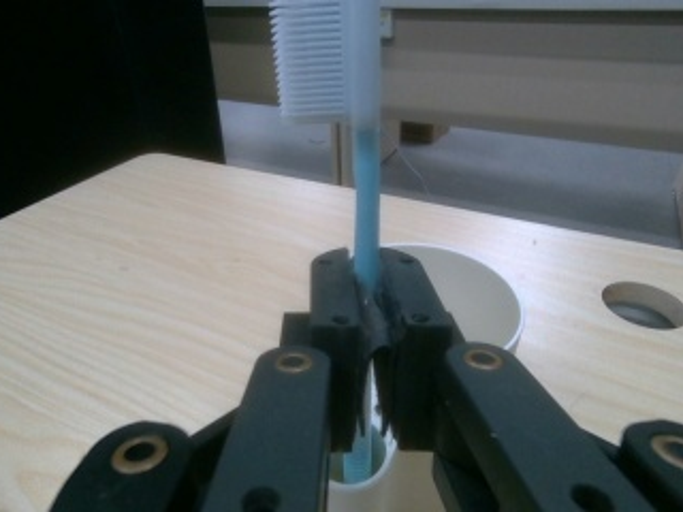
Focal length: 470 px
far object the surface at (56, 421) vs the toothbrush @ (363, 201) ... surface at (56, 421)
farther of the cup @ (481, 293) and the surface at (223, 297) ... surface at (223, 297)
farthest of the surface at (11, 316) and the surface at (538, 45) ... surface at (538, 45)
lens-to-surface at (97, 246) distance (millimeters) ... 387
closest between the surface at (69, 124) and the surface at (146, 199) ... surface at (146, 199)
